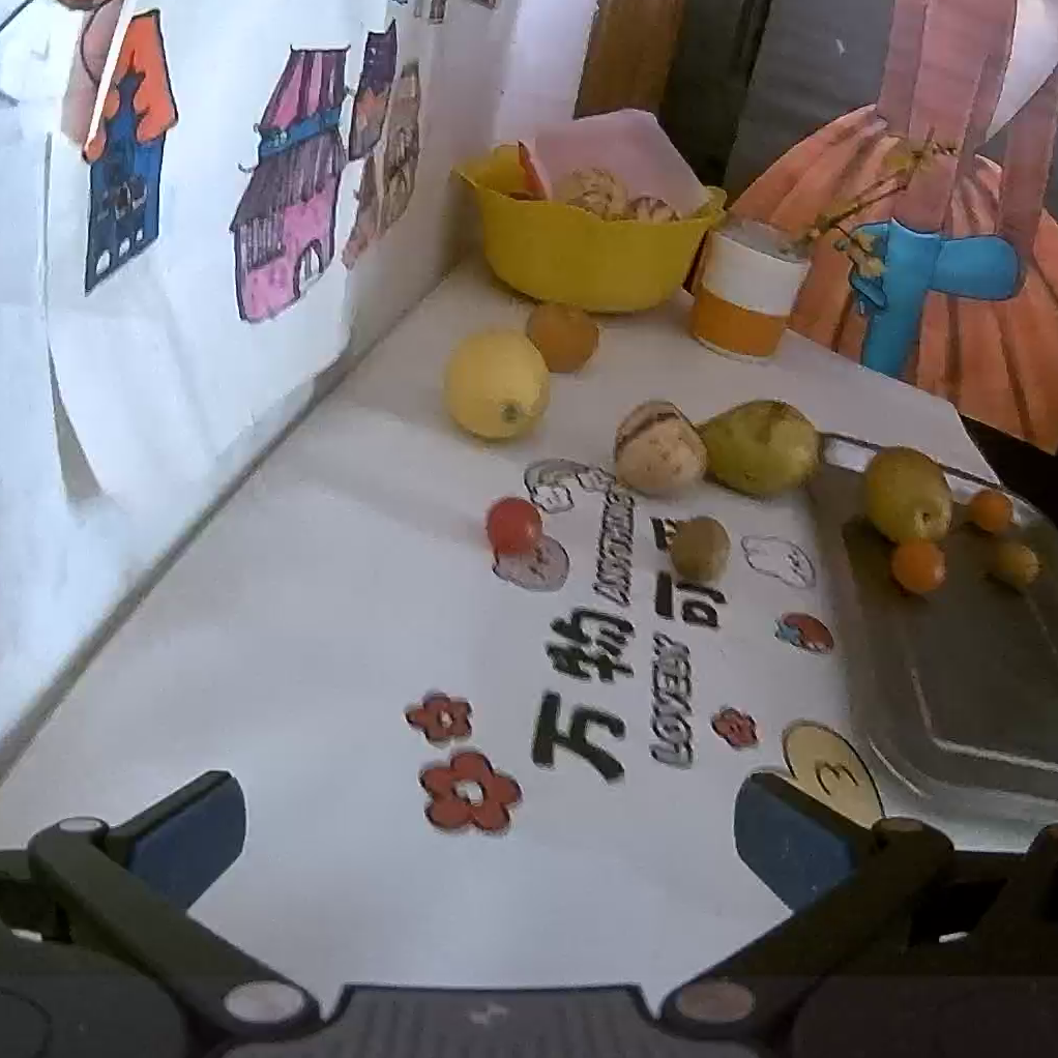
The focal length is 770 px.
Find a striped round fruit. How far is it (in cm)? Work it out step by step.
Location: (657, 447)
Opposite edges: (660, 402), (660, 497)
Apparent size = 497 - 402 = 95 px
Physical size ≈ 4.7 cm
Depth = focal length × physical size / apparent size = 770 × 4.7 / 95 = 38.1 cm
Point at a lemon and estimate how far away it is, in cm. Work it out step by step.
Location: (497, 385)
Opposite edges: (496, 327), (496, 443)
Apparent size = 443 - 327 = 116 px
Physical size ≈ 5.9 cm
Depth = focal length × physical size / apparent size = 770 × 5.9 / 116 = 39.2 cm
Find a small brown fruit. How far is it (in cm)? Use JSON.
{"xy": [699, 546], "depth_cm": 32.2}
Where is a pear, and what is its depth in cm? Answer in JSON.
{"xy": [761, 447], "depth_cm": 37.5}
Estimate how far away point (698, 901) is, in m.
0.210
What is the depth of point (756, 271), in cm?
52.1
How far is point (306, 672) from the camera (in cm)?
25.1
